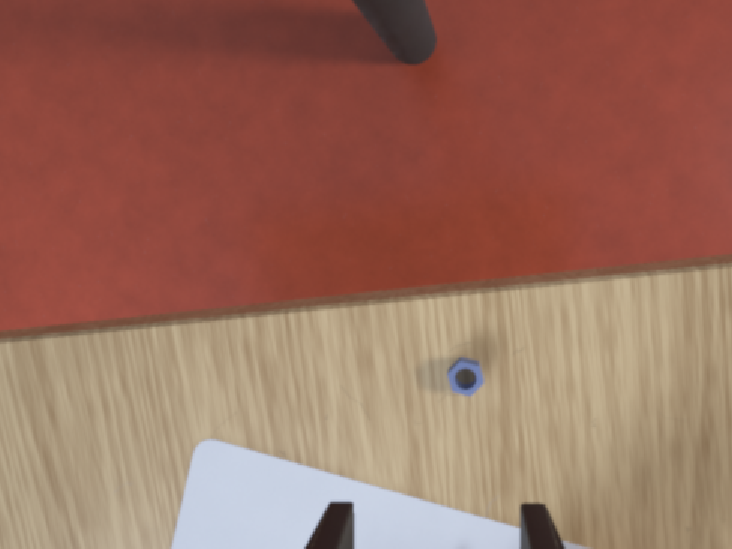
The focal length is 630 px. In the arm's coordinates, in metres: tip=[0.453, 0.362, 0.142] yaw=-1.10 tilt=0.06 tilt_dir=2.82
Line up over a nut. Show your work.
Nut: pixel (461, 386)
Where the gripper would land: (457, 369)
Offset right in the picture ≈ 0.002 m
Offset up in the picture ≈ -0.010 m
Picture right, in the arm's axes = (cos(yaw), sin(yaw)) = (cos(-1.10), sin(-1.10)) = (0.454, -0.891)
Picture up, in the arm's axes = (-sin(yaw), cos(yaw)) = (0.891, 0.454)
Move = offset right * picture right + offset up * picture up = 0.002 * (0.454, -0.891) + (-0.010) * (0.891, 0.454) = (-0.008, -0.006) m
Goal = tip + move = (0.453, 0.362) + (-0.008, -0.006) = (0.445, 0.356) m
Distance to move = sqrt((-0.008)^2 + (-0.006)^2) = 0.010 m
Already lined up (within 0.02 m)? 0.010 < 0.02, so yes
